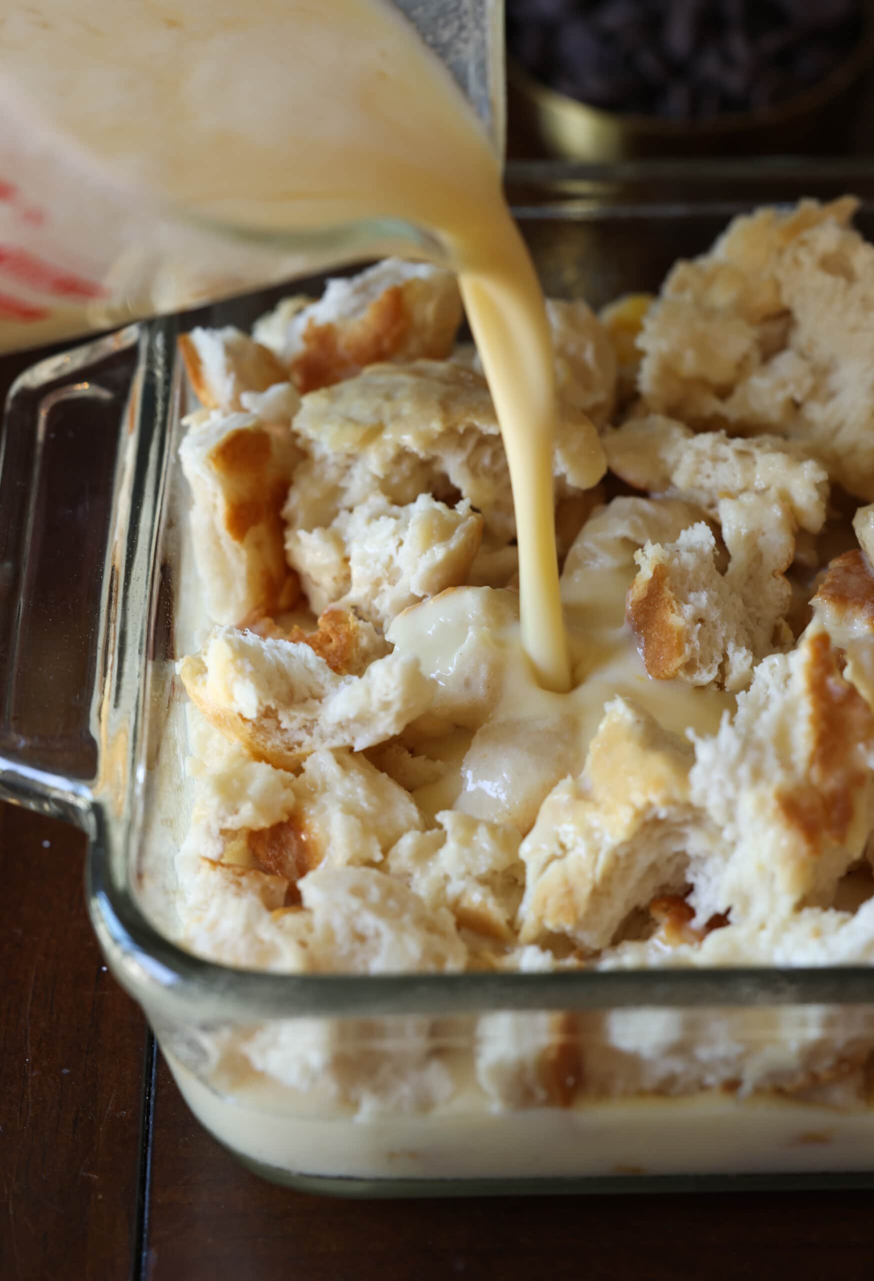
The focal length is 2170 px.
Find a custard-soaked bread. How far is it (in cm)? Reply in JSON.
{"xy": [417, 445], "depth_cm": 53.4}
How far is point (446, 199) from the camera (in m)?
0.481
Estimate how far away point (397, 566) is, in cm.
52.5
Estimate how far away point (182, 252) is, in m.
0.448
